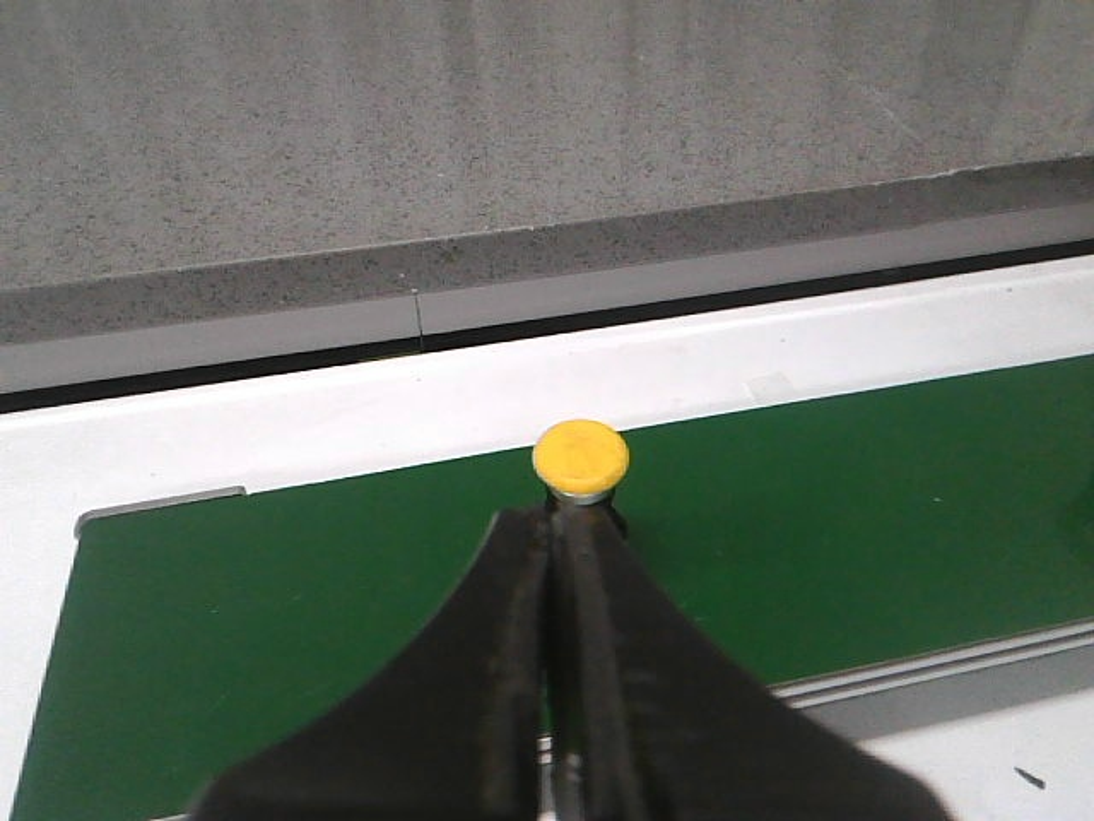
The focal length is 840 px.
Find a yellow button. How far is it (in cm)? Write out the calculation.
Position in the image: (578, 457)
Edge pixels: (534, 457), (628, 457)
Span in the image = 628 - 534 = 94 px
Actual span ~ 3.5 cm
Distance from the camera = focal length * actual span / span in the image = 840 * 3.5 / 94 = 31.3 cm
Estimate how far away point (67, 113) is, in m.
0.669
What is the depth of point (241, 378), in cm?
58.8
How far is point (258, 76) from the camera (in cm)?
71.6
